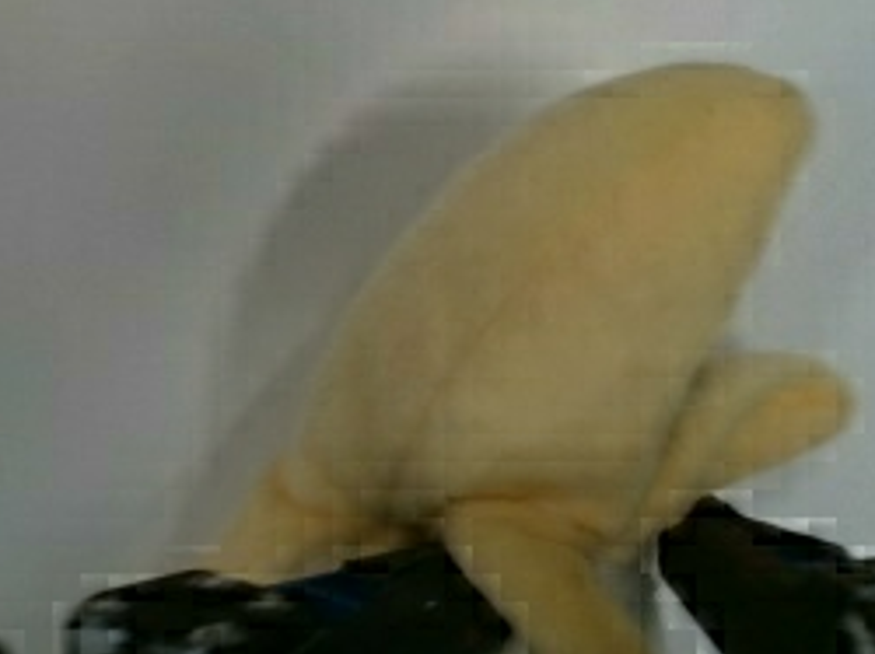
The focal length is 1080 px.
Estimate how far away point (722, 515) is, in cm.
15.0
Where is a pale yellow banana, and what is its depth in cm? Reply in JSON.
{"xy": [565, 351], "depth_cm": 13.9}
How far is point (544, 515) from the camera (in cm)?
14.2
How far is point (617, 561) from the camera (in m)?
0.149
